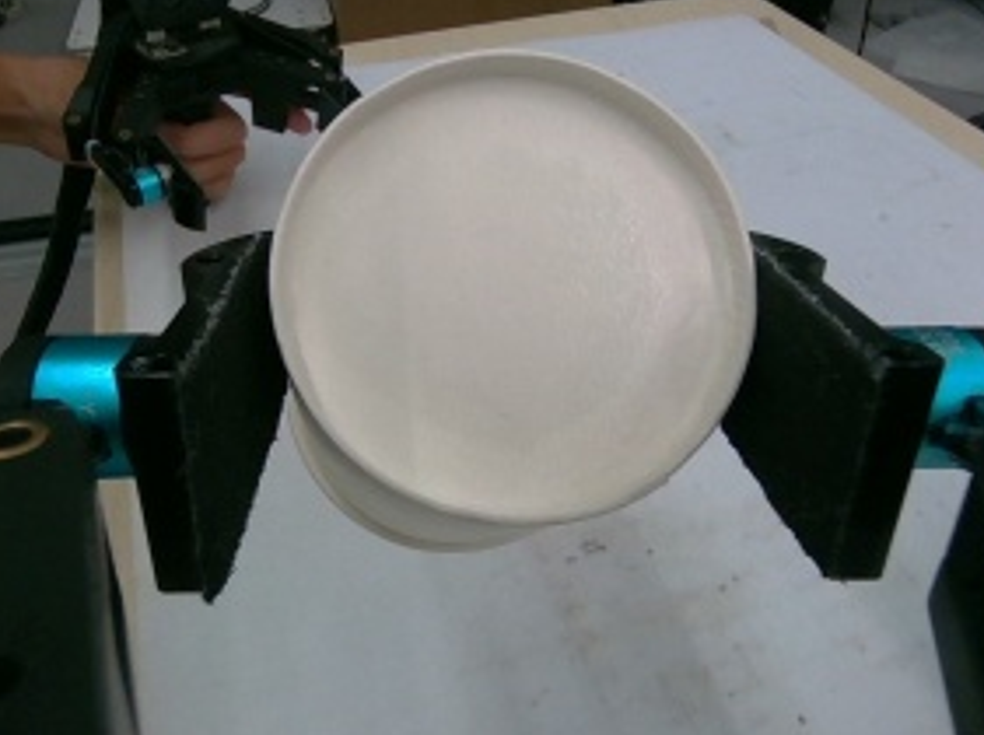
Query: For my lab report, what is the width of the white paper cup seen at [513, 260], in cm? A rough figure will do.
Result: 6 centimeters
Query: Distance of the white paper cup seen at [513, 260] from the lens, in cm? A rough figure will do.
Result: Roughly 10 centimeters from the viewpoint.
